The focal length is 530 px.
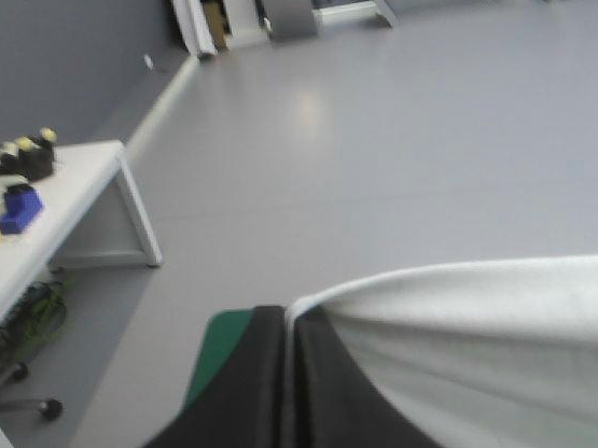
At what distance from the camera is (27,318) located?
2.282 metres

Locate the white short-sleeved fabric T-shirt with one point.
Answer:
[485,348]

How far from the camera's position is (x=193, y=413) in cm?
7.7

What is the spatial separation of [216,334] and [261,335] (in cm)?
80.6

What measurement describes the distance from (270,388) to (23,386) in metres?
2.201

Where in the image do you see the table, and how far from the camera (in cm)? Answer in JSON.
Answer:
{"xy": [217, 343], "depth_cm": 86.4}

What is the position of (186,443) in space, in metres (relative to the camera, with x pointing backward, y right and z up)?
(-0.068, -0.014, -0.028)

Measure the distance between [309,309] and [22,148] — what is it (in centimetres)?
213.0

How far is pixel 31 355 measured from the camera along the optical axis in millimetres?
2082

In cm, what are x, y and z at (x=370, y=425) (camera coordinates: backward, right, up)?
(-7.3, 0.9, -2.7)

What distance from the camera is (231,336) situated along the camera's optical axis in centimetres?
87.0

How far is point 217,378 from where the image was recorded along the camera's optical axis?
86 millimetres

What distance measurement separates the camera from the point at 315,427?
0.244ft

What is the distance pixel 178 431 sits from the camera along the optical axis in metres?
0.072

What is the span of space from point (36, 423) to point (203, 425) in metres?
2.052

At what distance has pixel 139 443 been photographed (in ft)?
5.500
